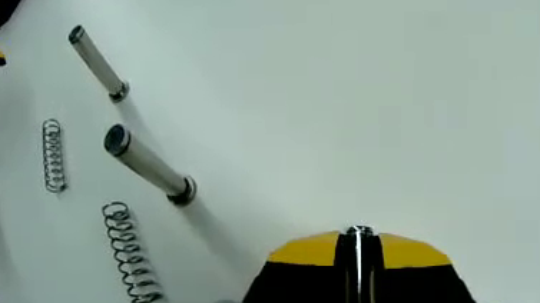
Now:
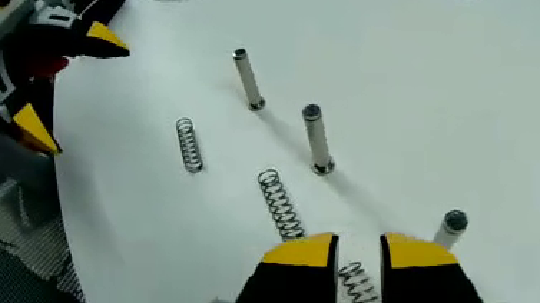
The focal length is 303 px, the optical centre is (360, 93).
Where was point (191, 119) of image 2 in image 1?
[58, 120]
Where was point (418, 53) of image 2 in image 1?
[344, 1]
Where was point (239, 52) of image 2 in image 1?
[77, 30]
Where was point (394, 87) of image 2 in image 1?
[299, 56]
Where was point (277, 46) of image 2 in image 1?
[162, 1]
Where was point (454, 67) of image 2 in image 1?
[395, 22]
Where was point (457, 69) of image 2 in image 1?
[399, 25]
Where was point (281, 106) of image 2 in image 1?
[147, 92]
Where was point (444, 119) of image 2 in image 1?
[369, 110]
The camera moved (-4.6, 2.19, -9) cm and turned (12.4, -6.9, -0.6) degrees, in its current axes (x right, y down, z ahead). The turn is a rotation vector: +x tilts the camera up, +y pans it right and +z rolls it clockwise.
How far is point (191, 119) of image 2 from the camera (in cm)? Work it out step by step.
Match in image 1: (58, 120)
Lens distortion: too large to triangulate
Depth ~ 24.9 cm
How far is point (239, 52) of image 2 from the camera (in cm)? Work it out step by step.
Match in image 1: (77, 30)
Lens distortion: too large to triangulate
Depth ~ 22.5 cm
